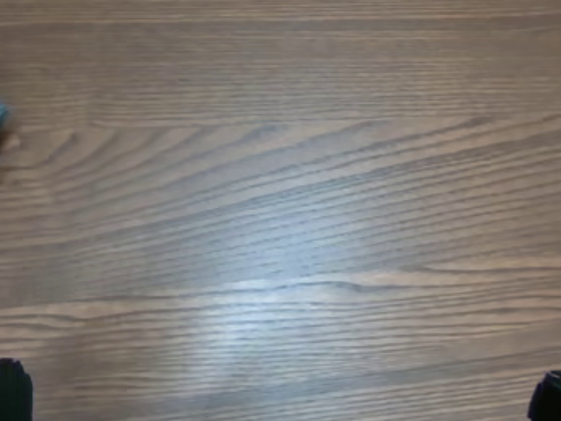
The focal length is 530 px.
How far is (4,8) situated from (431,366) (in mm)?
419

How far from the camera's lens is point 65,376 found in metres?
0.347

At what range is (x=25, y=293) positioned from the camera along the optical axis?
355mm

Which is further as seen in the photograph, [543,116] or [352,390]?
[543,116]

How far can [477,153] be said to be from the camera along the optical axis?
0.436 meters

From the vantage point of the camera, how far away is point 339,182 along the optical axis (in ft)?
1.346

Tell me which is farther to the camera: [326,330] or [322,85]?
[322,85]

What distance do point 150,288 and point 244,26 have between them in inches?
8.71

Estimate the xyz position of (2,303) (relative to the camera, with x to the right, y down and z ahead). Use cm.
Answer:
(-18.5, 6.1, 35.1)

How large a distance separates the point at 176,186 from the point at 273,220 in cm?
7.6

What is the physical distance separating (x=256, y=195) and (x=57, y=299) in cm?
15.5

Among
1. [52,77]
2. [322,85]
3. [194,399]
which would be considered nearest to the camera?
[194,399]

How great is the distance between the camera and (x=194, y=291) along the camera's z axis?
37.3 centimetres

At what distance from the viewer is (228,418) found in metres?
0.357

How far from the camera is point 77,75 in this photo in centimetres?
39.6

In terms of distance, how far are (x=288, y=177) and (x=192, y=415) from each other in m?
0.181

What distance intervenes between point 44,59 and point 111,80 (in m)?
0.051

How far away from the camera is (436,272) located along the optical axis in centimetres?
40.6

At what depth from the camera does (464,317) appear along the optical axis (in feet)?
1.315

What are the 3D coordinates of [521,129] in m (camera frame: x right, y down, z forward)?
(0.206, -0.070, 0.449)

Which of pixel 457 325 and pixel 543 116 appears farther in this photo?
pixel 543 116

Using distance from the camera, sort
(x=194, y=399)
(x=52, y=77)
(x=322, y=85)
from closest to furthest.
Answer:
(x=194, y=399) < (x=52, y=77) < (x=322, y=85)

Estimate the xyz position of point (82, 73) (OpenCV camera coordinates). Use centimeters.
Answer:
(-14.9, -10.3, 39.7)
